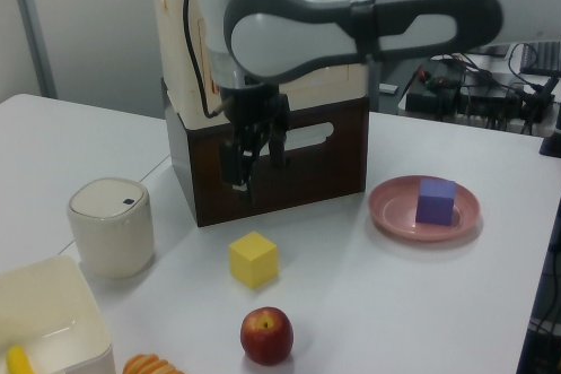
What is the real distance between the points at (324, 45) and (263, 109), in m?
0.205
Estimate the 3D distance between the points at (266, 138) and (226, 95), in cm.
9.8
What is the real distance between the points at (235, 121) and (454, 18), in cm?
32.7
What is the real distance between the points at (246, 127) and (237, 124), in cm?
1.2
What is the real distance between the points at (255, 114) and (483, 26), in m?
0.315
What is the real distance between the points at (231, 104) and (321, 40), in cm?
22.1
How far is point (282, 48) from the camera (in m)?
0.658
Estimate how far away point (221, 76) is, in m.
0.822
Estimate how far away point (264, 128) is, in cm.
89.9
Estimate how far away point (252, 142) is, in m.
0.880
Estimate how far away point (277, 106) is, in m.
0.859
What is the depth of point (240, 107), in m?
0.844
